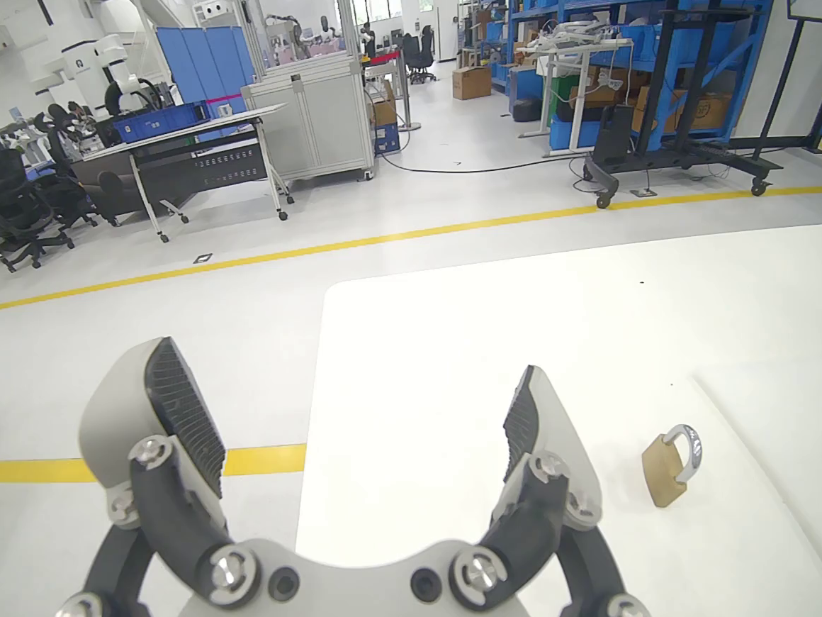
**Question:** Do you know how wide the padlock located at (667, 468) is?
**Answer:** 1.4 in

